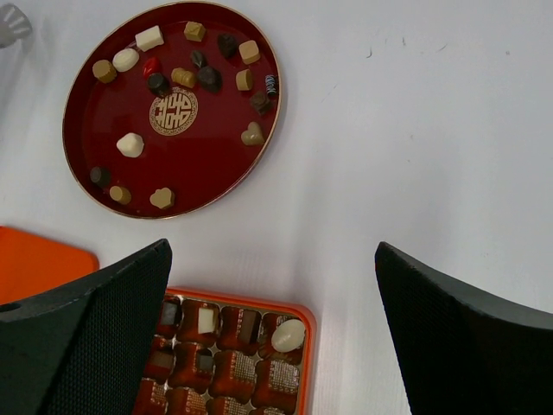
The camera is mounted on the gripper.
Input: Does the round red plate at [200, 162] lie closer than 6 in to the tips of the claw?
Output: no
Input: Along the gripper's forward direction, how far do the fingertips have left to the chocolate at [227, 43]?
Output: 14.2 in in the pointing direction.
Input: From this vantage point, how far off is the orange tray at [248, 379]?
Output: 13.7 in from the camera.
Input: Which side of the fingers is the orange tray at [248, 379] on, and how far over?
Output: 1.1 in left, more or less.
